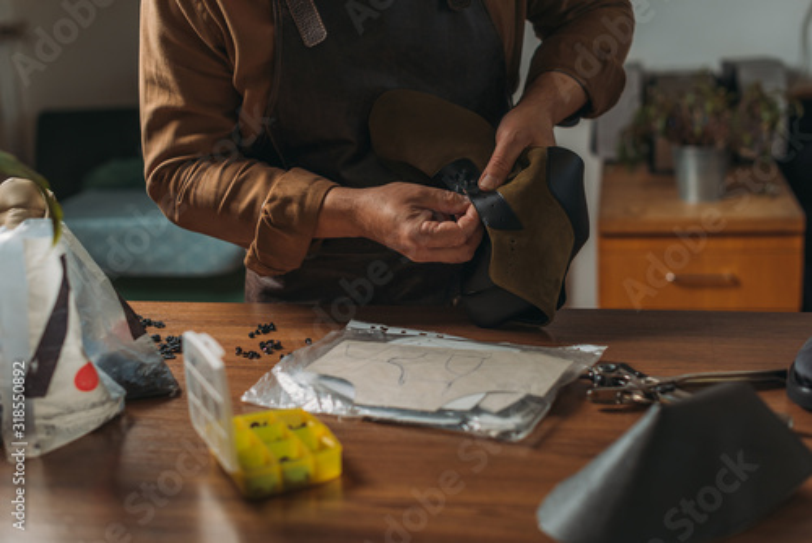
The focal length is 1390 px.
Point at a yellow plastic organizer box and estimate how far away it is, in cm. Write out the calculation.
Location: (254, 433)
Endpoints: (184, 366), (317, 483)
Size in pixels = sqrt((317 - 184)^2 + (483 - 366)^2) = 177 px
Real size ≈ 15.4 cm
Depth = focal length * real size / size in pixels = 1390 * 15.4 / 177 = 120.9 cm
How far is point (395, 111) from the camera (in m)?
1.63
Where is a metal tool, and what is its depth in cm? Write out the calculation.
Location: (665, 387)
Endpoints: (587, 392), (785, 377)
Size in pixels = sqrt((785 - 587)^2 + (392 - 377)^2) = 199 px
Real size ≈ 19.1 cm
Depth = focal length * real size / size in pixels = 1390 * 19.1 / 199 = 133.4 cm
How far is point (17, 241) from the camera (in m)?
1.26
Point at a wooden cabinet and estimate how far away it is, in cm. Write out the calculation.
Location: (699, 244)
Endpoints: (598, 238), (803, 249)
Size in pixels = sqrt((803 - 598)^2 + (249 - 238)^2) = 205 px
Real size ≈ 39.0 cm
Depth = focal length * real size / size in pixels = 1390 * 39.0 / 205 = 264.4 cm
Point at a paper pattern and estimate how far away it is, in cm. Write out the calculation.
Location: (439, 373)
Endpoints: (309, 369), (559, 376)
Size in pixels = sqrt((559 - 309)^2 + (376 - 369)^2) = 250 px
Real size ≈ 24.6 cm
Depth = focal length * real size / size in pixels = 1390 * 24.6 / 250 = 136.8 cm
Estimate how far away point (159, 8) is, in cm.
157.6
